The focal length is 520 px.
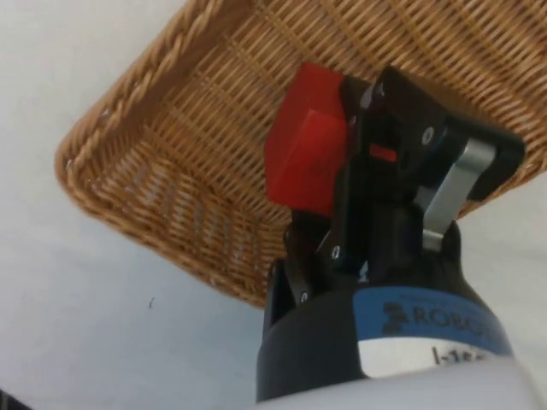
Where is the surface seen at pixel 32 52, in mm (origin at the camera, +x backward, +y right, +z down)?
(-313, -145, -97)

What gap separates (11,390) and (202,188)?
37.3 centimetres

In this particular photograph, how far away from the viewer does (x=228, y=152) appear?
0.335 meters

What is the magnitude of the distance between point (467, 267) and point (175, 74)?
0.878 feet

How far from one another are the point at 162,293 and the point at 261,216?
134 millimetres

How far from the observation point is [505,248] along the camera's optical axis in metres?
0.392

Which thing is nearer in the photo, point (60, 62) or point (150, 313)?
point (60, 62)

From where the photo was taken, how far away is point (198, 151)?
33.5cm

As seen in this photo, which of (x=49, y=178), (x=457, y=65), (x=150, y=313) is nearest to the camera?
(x=457, y=65)

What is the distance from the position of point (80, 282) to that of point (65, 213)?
76 mm

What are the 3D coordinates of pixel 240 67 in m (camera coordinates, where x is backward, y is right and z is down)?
(-0.299, -0.020, -0.084)

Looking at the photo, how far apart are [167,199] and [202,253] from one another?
0.042m

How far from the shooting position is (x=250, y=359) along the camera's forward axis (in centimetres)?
50.3

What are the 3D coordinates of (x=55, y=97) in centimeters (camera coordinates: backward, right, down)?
(-33.2, -13.9, -7.4)

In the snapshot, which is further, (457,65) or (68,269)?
(68,269)

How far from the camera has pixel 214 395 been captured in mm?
547

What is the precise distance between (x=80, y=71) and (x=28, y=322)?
0.269 meters

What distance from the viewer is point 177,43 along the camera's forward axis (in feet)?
0.783

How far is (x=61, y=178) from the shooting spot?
0.286 m

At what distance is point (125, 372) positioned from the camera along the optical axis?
1.727 feet

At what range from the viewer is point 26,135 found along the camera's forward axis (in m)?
0.351

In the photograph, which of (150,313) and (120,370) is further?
(120,370)

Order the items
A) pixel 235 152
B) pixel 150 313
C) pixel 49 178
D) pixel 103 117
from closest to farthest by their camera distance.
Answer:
pixel 103 117 < pixel 235 152 < pixel 49 178 < pixel 150 313
